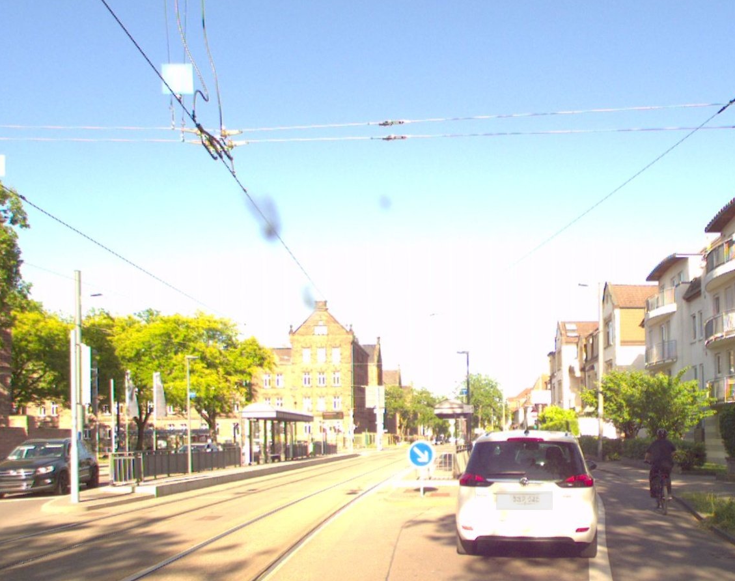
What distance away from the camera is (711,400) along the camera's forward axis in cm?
2521

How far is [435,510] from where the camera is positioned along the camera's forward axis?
12356mm

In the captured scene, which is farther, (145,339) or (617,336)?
(145,339)

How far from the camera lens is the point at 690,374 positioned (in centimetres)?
3143

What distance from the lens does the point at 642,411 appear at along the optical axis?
31165mm

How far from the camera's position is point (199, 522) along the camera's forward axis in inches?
473

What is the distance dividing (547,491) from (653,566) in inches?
58.5

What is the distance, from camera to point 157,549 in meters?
9.12

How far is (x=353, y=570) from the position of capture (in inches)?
273

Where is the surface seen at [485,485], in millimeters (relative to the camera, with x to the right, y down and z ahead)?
(1479, 2348, 7423)

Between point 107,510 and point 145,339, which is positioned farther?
point 145,339

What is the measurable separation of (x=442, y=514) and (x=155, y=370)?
49381 mm

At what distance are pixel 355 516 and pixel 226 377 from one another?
46.4 meters

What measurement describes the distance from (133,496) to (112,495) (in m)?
0.62

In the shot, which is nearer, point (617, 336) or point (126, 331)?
point (617, 336)

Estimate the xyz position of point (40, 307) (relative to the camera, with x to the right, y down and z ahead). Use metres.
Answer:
(-29.54, 2.33, 66.36)

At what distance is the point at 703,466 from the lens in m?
22.7

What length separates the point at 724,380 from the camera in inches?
966

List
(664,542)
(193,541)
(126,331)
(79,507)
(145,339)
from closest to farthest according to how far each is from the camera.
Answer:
(664,542), (193,541), (79,507), (145,339), (126,331)

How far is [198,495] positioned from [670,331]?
27146mm

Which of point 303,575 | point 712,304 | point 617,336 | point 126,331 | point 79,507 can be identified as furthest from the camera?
point 126,331

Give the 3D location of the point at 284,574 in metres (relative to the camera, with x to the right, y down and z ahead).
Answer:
(-0.93, 3.17, 6.98)

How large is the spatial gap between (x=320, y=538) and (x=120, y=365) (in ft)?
168
